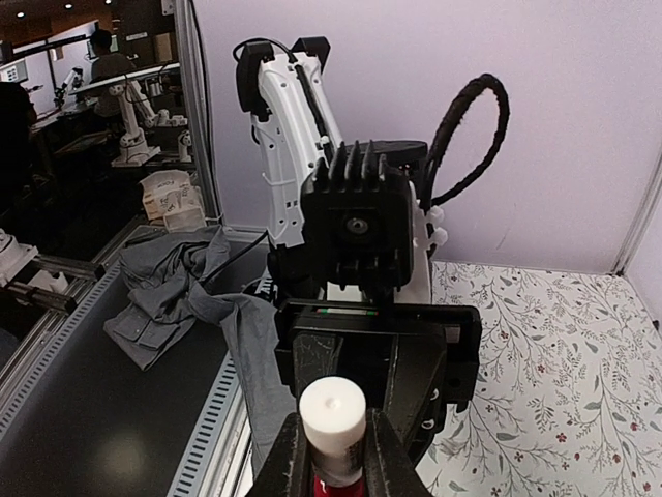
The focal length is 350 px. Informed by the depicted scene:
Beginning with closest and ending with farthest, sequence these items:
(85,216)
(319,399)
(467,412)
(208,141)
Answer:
(319,399)
(467,412)
(208,141)
(85,216)

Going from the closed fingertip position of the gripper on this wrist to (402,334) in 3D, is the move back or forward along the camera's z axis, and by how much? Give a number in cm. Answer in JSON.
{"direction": "forward", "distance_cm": 5.1}

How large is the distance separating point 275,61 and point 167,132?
101.3cm

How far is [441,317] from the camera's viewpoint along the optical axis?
16.0 cm

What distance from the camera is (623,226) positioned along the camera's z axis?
649 millimetres

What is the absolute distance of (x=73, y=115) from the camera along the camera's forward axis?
2534 mm

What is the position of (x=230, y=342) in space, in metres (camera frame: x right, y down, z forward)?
(-0.150, 0.140, 0.492)

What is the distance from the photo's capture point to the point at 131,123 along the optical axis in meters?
1.099

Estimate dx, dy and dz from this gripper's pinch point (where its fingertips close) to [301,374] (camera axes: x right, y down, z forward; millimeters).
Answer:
(-14, 0, 45)

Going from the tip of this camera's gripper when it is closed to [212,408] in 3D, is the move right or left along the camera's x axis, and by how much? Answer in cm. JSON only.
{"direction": "left", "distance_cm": 17.2}

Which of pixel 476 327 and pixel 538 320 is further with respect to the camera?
pixel 538 320

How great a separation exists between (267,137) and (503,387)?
1.614ft

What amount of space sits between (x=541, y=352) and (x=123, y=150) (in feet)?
4.599

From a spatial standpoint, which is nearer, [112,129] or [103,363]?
[103,363]

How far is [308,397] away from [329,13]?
64.4 cm

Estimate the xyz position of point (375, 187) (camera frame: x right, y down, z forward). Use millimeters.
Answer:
(13, -18, 105)

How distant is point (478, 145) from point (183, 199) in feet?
2.184

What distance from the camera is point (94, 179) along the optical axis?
109.65 inches

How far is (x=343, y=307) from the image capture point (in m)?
0.169

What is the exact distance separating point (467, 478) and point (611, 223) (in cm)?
66.9

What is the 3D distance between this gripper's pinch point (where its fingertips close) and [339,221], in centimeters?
6.5

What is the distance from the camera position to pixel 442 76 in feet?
1.865

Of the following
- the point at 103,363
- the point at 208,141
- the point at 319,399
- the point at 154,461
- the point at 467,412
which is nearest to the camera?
the point at 319,399

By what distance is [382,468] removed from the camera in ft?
0.214

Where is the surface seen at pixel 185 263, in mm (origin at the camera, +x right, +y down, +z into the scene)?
(-276, 31, 626)

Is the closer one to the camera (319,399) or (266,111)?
(319,399)

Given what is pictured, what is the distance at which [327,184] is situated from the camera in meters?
0.109
